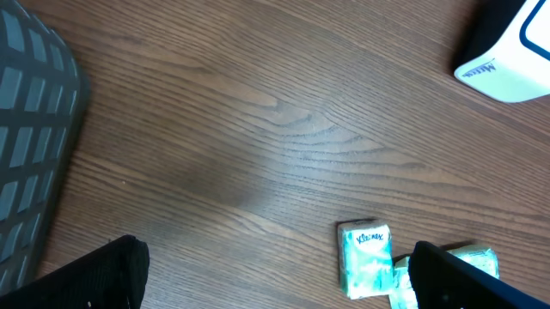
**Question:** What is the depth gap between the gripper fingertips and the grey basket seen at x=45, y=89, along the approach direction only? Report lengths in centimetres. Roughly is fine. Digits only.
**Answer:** 11

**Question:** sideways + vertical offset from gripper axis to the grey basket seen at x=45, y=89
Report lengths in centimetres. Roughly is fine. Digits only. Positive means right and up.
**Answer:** [-15, 3]

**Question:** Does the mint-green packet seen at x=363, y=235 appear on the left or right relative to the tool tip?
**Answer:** right

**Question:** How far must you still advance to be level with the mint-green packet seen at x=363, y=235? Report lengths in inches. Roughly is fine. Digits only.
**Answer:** 6

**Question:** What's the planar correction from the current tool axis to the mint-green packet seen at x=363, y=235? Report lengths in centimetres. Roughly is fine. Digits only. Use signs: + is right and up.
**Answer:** [9, -13]

